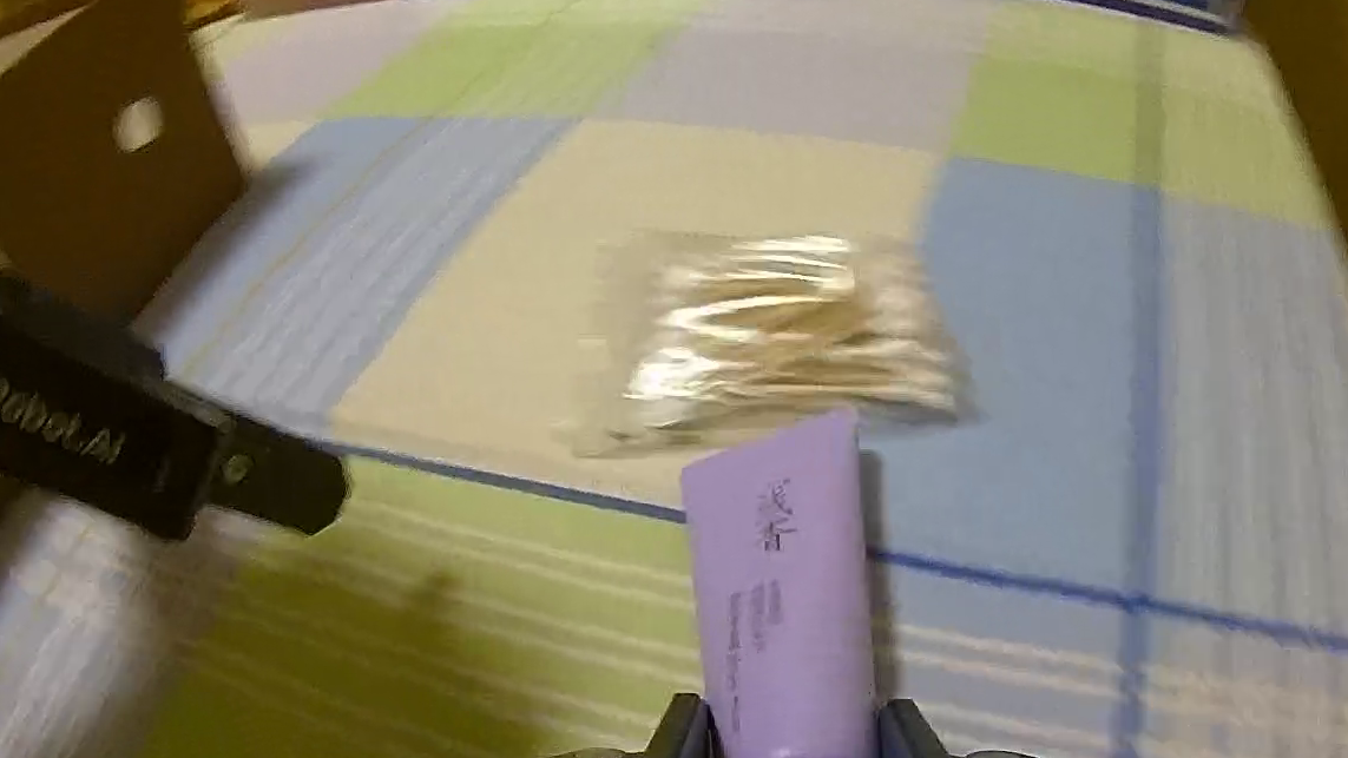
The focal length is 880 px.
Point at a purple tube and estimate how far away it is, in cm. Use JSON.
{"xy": [782, 623], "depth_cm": 14.3}
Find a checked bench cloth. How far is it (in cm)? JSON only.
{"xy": [466, 245], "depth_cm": 27.4}
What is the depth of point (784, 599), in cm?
14.6
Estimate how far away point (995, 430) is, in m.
0.219
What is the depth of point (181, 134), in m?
0.265
